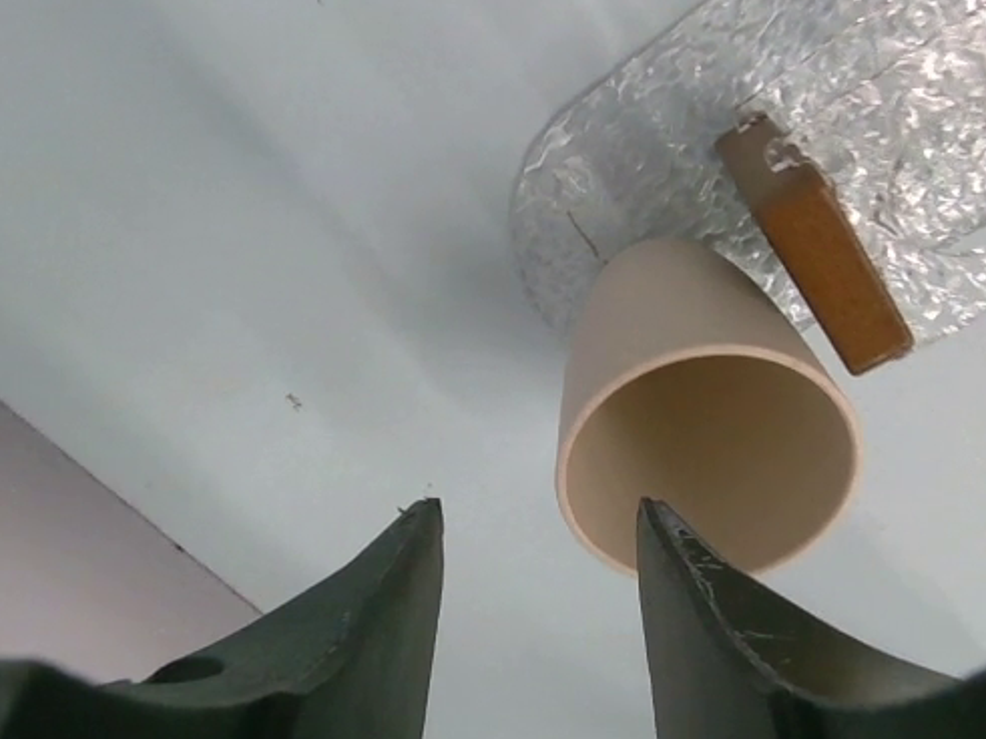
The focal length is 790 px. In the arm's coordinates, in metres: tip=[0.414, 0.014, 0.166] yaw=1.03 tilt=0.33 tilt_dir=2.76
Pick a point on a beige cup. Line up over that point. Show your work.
Beige cup: pixel (699, 408)
Where the gripper would land: (566, 224)
Offset right in the picture ~ 0.047 m
Offset up in the picture ~ -0.050 m
Picture right, in the arm's axes = (cos(yaw), sin(yaw)) = (cos(1.03), sin(1.03)) = (0.515, 0.857)
Picture up, in the arm's axes = (-sin(yaw), cos(yaw)) = (-0.857, 0.515)
Move = offset right * picture right + offset up * picture up = 0.047 * (0.515, 0.857) + (-0.050) * (-0.857, 0.515) = (0.067, 0.015) m
Goal = tip + move = (0.414, 0.014) + (0.067, 0.015) = (0.481, 0.029) m
Length of the move = sqrt(0.067**2 + 0.015**2) = 0.069 m
Already lined up (within 0.02 m)? 0.069 >= 0.02, so no
